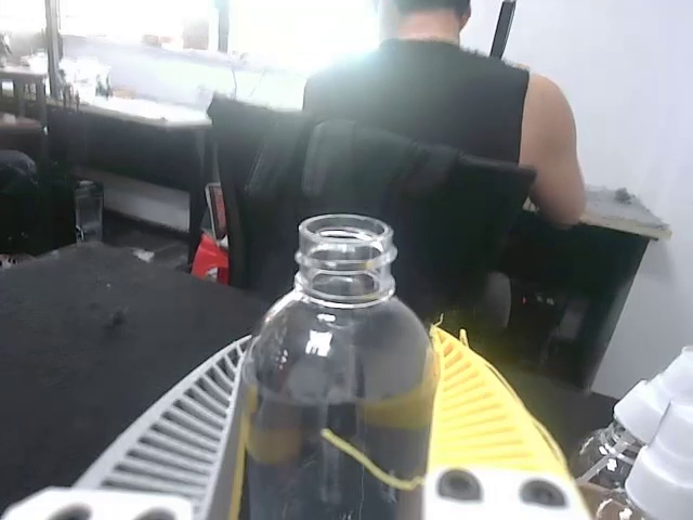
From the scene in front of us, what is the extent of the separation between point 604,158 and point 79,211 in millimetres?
2069

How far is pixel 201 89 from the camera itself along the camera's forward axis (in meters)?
2.398

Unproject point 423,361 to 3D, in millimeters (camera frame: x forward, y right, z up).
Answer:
(105, 20, -23)

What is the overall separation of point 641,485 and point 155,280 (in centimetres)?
46.0

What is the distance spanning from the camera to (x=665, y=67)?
1.337 m

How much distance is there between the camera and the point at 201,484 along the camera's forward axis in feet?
0.264

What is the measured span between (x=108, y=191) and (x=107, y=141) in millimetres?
247

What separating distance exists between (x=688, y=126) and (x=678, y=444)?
1512 mm

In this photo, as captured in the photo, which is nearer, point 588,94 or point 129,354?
point 129,354

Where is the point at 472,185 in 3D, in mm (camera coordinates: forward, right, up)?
(662, 189, 92)

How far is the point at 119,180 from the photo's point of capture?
2402 millimetres

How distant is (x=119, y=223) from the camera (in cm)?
245.6

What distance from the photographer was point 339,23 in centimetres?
214.8

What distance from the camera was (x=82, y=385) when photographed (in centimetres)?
35.0

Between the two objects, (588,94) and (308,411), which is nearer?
(308,411)

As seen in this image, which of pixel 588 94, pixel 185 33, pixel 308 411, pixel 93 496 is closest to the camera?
pixel 93 496

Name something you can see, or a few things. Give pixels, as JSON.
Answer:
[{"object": "open-necked bottle", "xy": [341, 368]}]

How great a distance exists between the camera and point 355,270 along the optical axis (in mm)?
104
